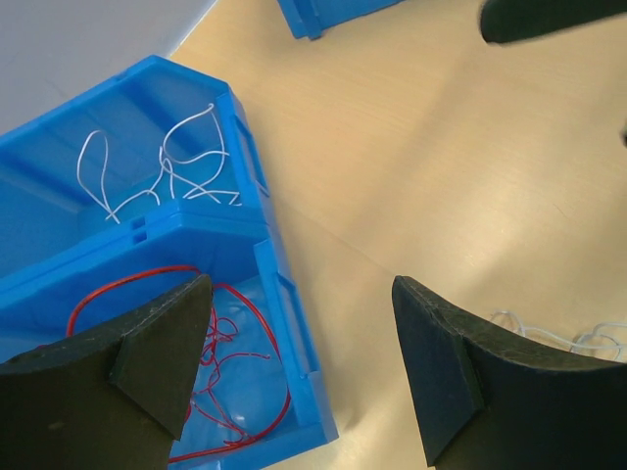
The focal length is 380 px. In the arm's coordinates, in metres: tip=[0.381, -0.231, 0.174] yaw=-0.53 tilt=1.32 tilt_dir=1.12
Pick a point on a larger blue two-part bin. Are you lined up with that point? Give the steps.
Larger blue two-part bin: at (206, 217)
Spot straight below the gripper: (374, 342)
Gap right in the image ≈ -0.087 m
Gap up in the image ≈ 0.070 m
Image right, in the arm's axes = (cos(yaw), sin(yaw)) = (cos(-0.53), sin(-0.53)) = (0.863, -0.506)
Image up, in the arm's axes = (-sin(yaw), cos(yaw)) = (0.506, 0.863)
Move = gap right * image right + gap up * image up = -0.087 * (0.863, -0.506) + 0.070 * (0.506, 0.863) = (-0.040, 0.104) m
Goal = tip + move = (0.381, -0.231) + (-0.040, 0.104) = (0.341, -0.127) m
Distance to move = sqrt((-0.040)^2 + 0.104^2) = 0.111 m
Lined up (within 0.02 m)? 0.111 >= 0.02, so no
